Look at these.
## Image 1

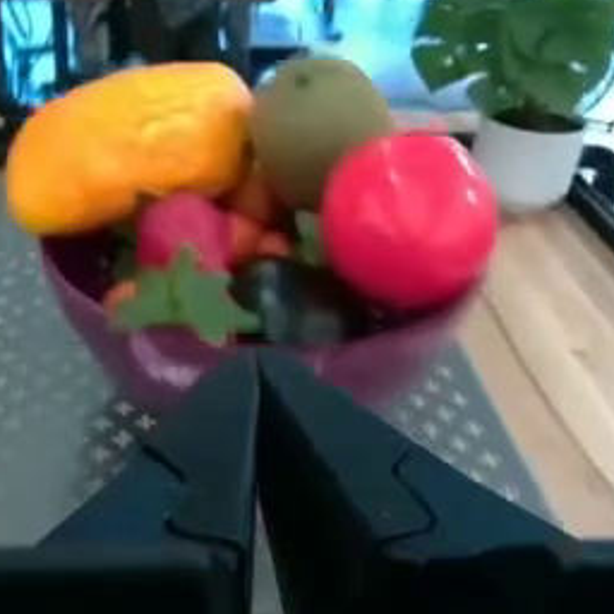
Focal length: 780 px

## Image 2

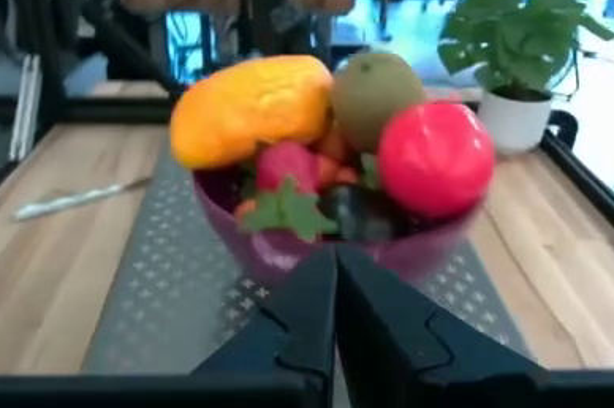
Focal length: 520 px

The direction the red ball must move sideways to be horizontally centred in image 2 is left.
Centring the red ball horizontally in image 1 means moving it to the left.
